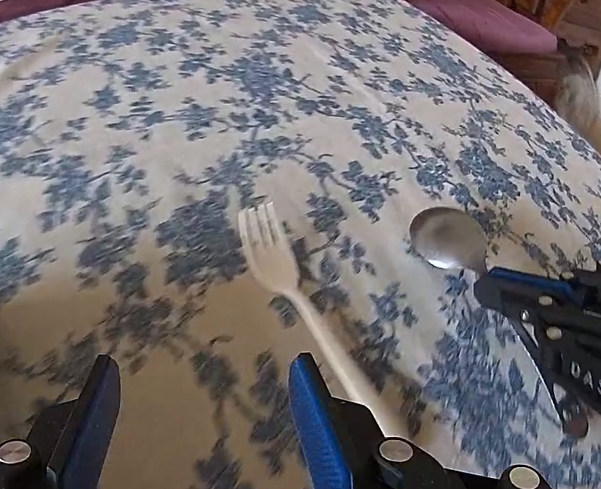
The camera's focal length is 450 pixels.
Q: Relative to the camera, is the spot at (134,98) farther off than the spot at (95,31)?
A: No.
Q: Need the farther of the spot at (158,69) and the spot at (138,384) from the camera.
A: The spot at (158,69).
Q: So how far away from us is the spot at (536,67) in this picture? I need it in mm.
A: 1015mm.
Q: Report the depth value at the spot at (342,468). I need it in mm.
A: 78mm.
